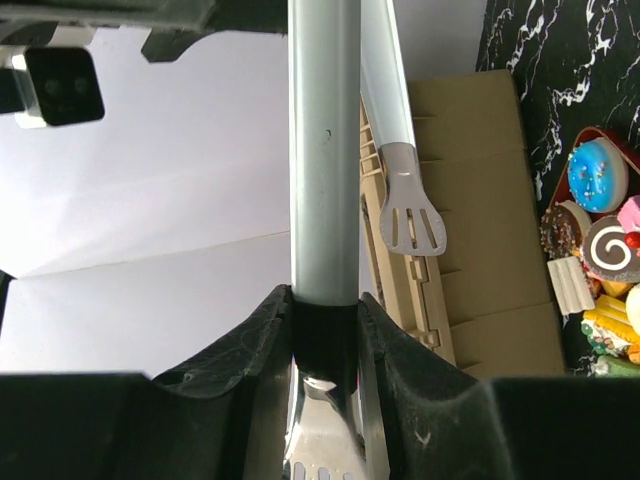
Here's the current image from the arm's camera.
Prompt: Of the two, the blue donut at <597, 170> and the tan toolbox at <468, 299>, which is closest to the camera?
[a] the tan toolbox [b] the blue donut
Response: b

